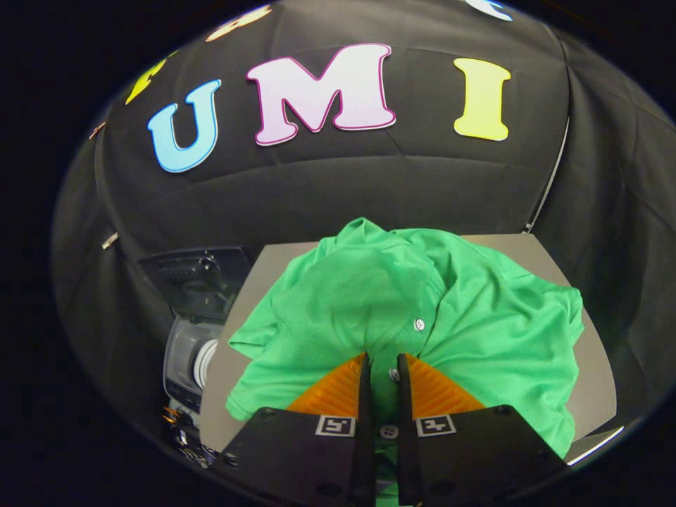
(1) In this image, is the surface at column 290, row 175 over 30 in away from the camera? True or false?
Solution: False.
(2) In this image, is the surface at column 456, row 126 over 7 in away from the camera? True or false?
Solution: True.
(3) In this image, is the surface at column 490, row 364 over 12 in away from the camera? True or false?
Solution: False.
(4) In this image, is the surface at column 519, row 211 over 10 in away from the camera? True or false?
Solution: True.
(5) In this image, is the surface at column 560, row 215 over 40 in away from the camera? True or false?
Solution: False.
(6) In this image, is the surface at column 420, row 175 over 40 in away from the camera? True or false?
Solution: False.
